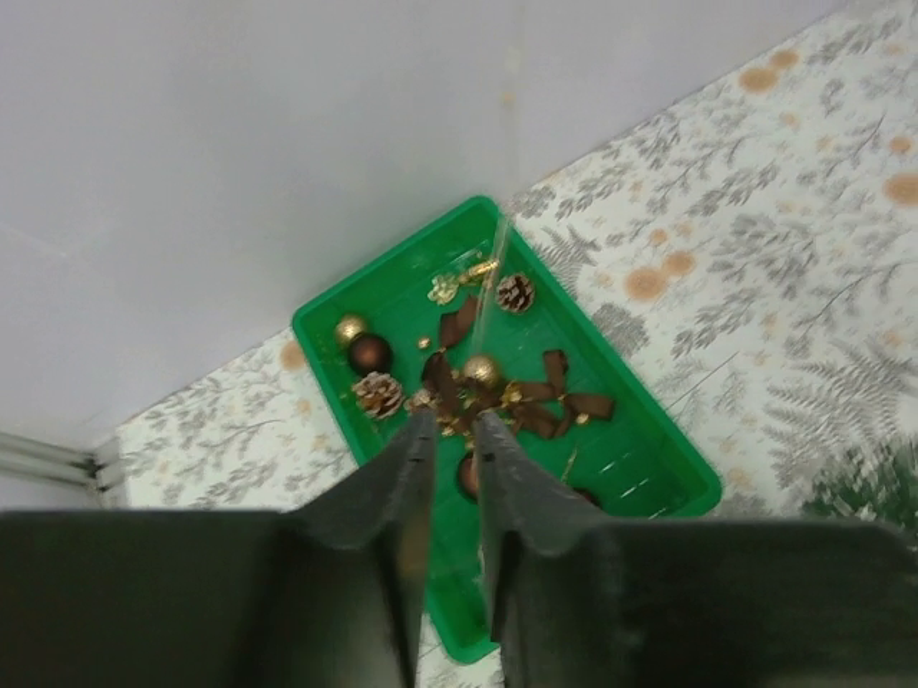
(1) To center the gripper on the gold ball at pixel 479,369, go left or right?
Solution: right
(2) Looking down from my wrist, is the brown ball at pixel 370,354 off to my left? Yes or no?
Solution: yes
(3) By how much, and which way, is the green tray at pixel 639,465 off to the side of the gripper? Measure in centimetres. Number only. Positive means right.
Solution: +15.8
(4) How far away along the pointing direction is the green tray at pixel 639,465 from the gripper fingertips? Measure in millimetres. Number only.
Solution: 160
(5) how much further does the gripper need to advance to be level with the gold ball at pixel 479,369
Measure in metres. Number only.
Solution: 0.247
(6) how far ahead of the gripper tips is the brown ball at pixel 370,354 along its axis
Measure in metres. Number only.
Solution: 0.279
